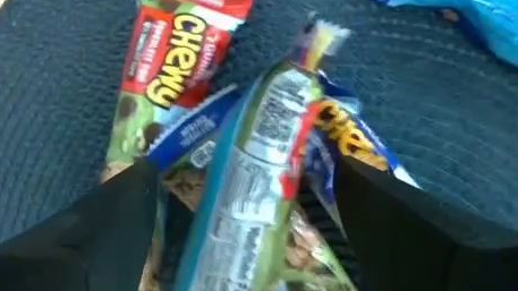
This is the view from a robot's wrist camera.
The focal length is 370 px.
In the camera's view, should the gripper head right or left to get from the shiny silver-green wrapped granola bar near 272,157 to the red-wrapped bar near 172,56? Left.
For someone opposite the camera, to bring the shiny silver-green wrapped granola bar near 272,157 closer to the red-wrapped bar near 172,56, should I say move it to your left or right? Right.
